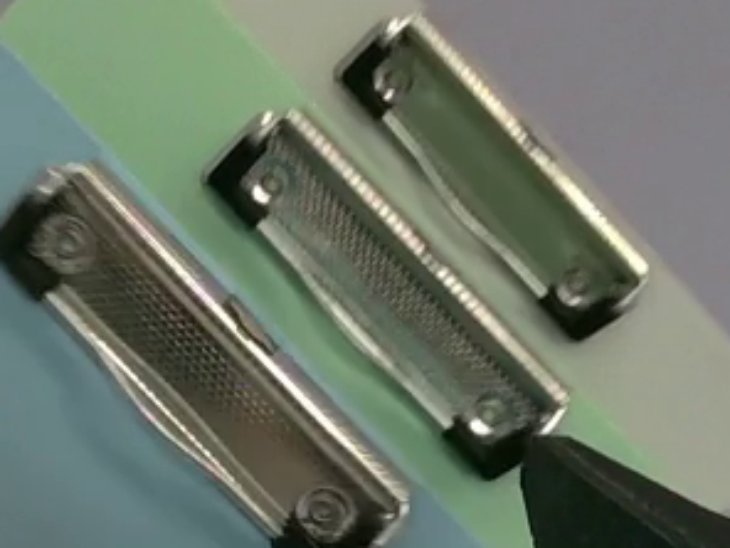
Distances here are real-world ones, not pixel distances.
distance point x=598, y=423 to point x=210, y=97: 11.5cm.
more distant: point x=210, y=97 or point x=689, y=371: Point x=689, y=371.
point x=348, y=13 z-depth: 25.7cm.
